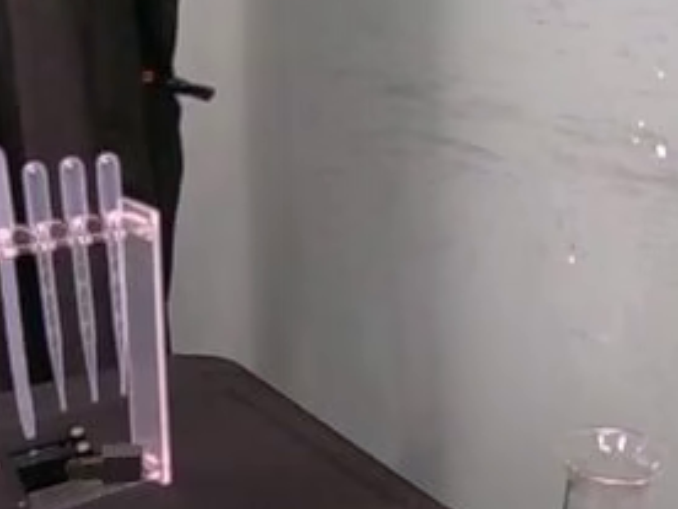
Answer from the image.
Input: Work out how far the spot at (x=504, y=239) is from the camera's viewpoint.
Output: Its depth is about 948 mm.
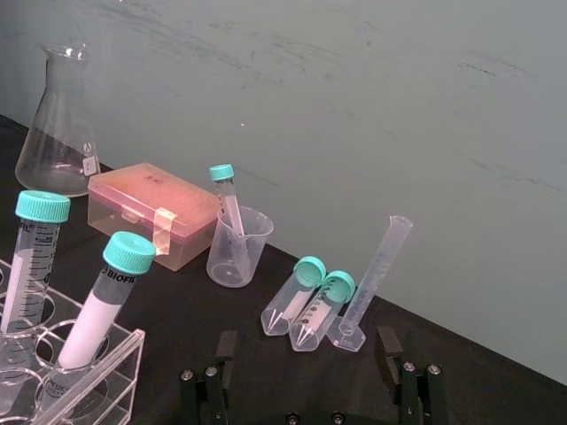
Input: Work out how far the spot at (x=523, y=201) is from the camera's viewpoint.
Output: Its depth is about 552 mm.
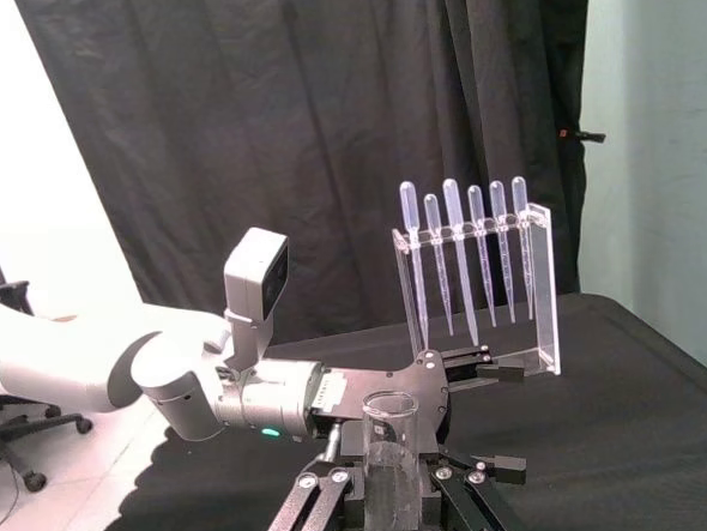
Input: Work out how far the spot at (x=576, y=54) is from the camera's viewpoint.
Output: Its depth is about 985 mm.
